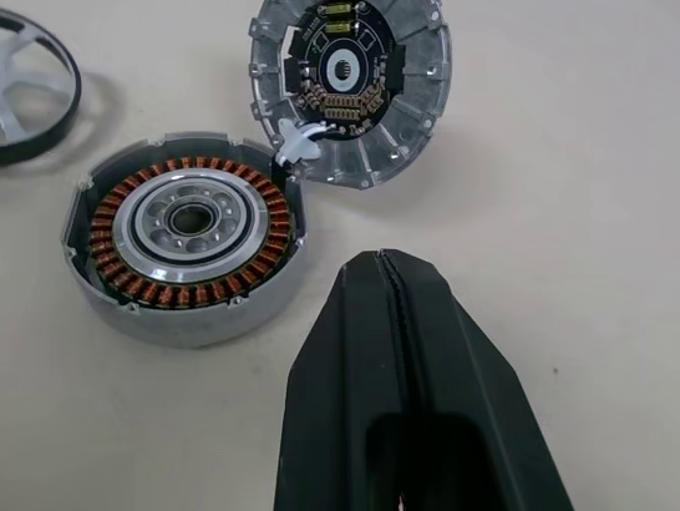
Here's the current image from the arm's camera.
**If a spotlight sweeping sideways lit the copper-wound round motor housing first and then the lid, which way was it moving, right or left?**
Right.

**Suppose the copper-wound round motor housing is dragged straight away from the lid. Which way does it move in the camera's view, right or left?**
Left.

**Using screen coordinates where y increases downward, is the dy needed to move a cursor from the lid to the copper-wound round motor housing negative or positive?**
Positive.

